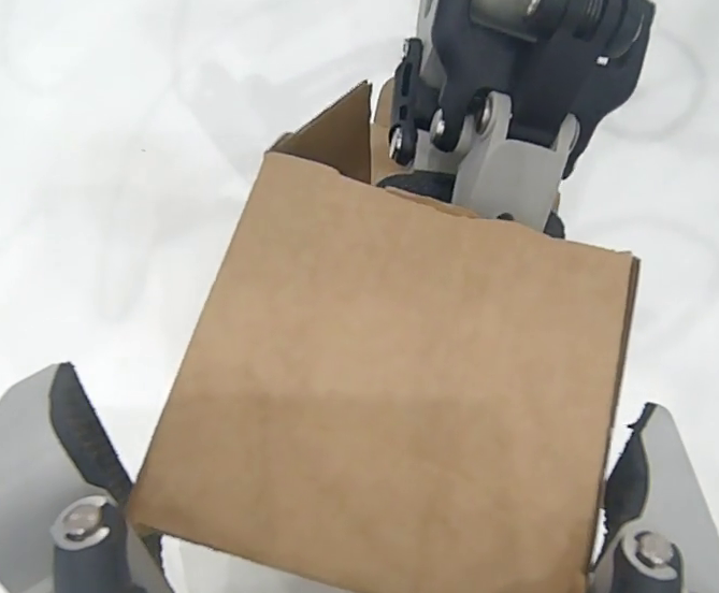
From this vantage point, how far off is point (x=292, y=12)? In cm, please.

25.4

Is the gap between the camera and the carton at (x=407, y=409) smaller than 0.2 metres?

Yes

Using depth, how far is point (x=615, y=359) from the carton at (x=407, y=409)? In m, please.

0.045

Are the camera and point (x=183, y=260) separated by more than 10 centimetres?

Yes

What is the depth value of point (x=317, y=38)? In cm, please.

24.7

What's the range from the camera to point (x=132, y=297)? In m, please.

0.191

